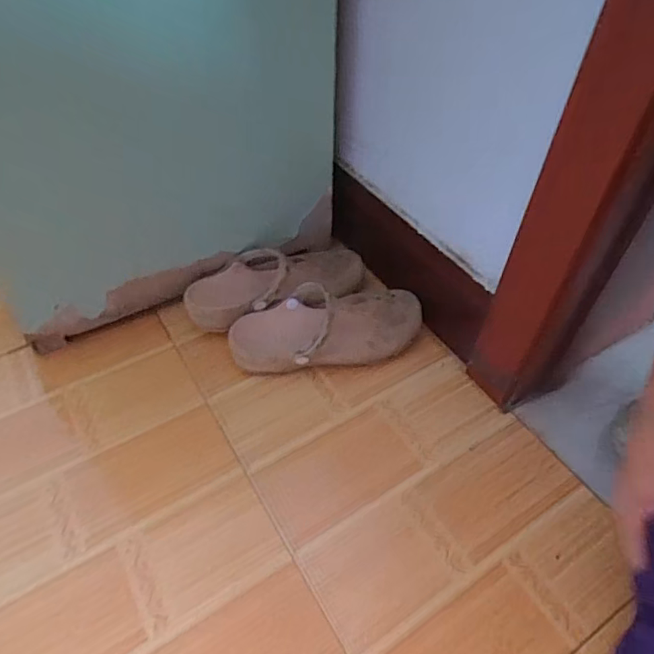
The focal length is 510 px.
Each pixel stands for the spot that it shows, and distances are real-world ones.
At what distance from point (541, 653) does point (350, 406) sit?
0.30 meters

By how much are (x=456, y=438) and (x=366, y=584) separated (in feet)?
0.63

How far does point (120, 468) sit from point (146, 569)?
11.5 centimetres

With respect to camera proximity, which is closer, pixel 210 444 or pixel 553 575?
pixel 553 575

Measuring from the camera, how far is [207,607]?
465 mm

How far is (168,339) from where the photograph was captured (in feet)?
2.19

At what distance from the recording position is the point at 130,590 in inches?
18.56

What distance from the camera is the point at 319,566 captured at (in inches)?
19.21

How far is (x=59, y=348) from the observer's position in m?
0.65

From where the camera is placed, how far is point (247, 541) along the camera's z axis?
50.2cm

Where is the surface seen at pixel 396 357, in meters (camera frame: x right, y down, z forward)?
(0.089, 0.040, 0.654)

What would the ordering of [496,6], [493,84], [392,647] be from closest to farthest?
[392,647] < [496,6] < [493,84]

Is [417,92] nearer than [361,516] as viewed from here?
No

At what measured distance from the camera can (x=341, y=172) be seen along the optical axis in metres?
0.68

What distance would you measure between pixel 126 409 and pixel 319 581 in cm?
29.5

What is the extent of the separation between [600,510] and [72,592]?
1.720 ft

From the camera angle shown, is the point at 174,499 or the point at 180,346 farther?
the point at 180,346

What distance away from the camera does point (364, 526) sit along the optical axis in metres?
0.51

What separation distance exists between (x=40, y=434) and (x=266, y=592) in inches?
12.09

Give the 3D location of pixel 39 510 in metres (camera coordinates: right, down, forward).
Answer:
(-0.291, 0.187, 0.514)

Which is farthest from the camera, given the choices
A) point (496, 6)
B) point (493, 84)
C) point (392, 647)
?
point (493, 84)

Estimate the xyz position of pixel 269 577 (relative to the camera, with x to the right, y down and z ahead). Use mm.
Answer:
(-54, 238, 481)

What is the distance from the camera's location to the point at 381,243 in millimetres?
724
